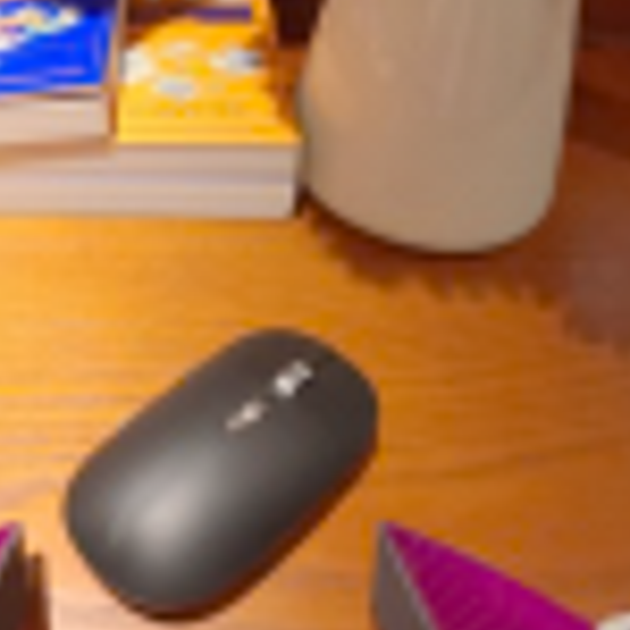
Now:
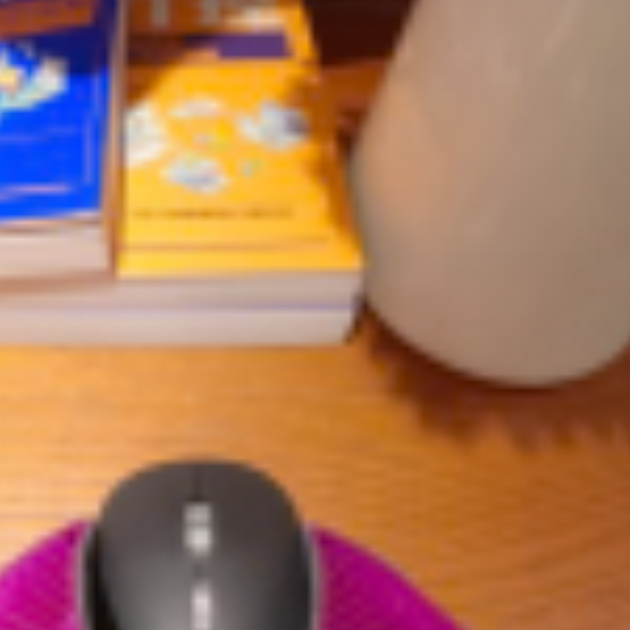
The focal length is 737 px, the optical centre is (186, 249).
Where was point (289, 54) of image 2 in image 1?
[253, 19]
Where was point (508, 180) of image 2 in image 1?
[402, 63]
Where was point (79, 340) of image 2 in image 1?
[80, 210]
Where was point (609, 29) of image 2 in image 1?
out of view
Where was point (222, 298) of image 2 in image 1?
[192, 169]
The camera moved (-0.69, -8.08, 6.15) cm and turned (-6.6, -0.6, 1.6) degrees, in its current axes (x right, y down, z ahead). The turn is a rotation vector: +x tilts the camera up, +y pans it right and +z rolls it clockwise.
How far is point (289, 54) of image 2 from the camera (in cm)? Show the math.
In image 1: (253, 19)
Lens distortion: too large to triangulate
Depth ≈ 28.6 cm
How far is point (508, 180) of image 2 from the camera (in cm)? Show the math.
In image 1: (402, 63)
Lens distortion: too large to triangulate
Depth ≈ 18.5 cm
